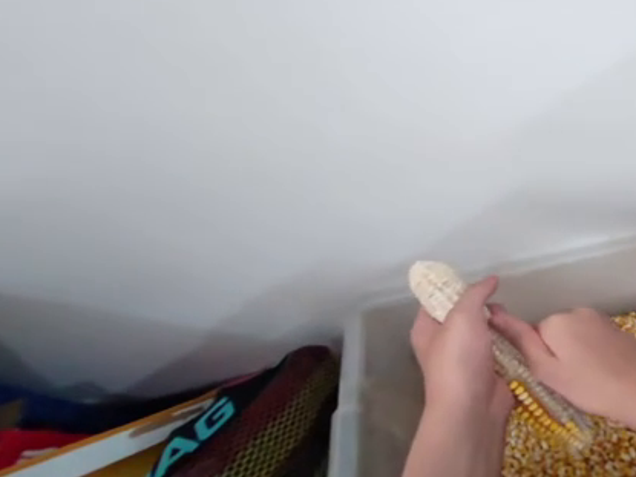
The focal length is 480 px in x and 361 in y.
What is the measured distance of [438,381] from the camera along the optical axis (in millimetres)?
317

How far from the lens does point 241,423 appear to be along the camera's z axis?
1.997ft

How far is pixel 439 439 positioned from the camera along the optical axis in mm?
297

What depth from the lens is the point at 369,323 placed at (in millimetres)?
585

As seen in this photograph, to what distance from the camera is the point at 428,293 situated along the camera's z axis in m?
0.369

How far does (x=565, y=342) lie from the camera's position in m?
0.303

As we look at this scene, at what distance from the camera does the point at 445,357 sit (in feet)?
1.049

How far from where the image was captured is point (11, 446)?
2.235 ft

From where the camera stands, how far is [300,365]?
0.656 meters
